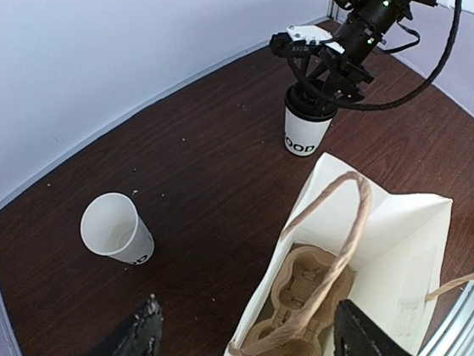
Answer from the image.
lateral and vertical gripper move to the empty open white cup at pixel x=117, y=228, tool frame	Left by 8 in / down by 7 in.
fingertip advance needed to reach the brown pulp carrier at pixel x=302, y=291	9 in.
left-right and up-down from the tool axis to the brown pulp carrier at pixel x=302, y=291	Right by 3 in / down by 9 in.
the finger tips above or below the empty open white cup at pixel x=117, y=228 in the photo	Below.
